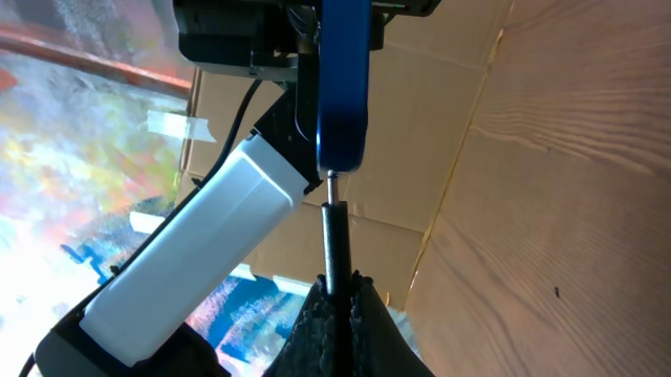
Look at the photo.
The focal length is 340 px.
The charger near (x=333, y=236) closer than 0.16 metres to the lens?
yes
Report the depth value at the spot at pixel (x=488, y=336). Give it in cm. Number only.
47.4
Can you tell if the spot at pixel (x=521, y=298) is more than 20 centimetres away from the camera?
yes
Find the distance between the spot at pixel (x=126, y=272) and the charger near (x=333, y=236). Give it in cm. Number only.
20.0
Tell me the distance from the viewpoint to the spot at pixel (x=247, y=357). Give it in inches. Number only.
36.2
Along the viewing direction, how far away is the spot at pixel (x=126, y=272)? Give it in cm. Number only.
22.5
